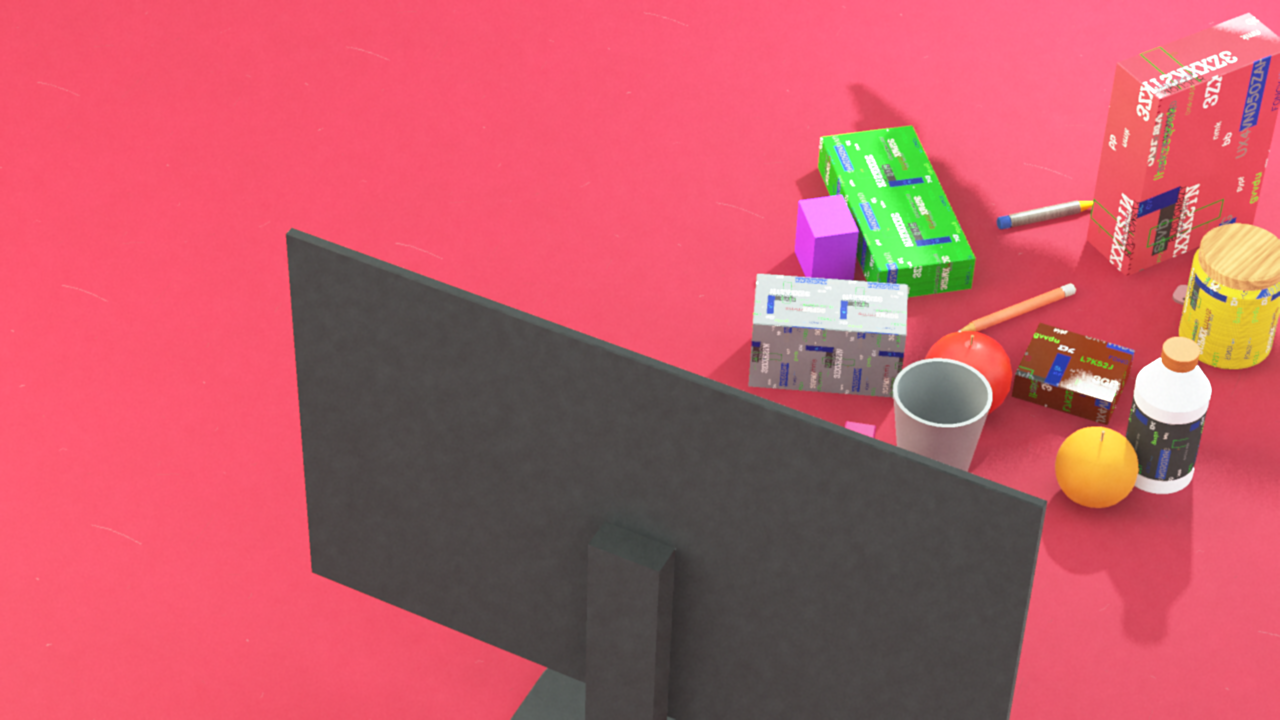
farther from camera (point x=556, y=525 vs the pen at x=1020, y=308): pen at x=1020, y=308
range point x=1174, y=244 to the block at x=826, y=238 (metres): 0.33
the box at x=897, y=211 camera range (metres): 2.65
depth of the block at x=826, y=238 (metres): 2.59
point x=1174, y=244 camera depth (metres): 2.66
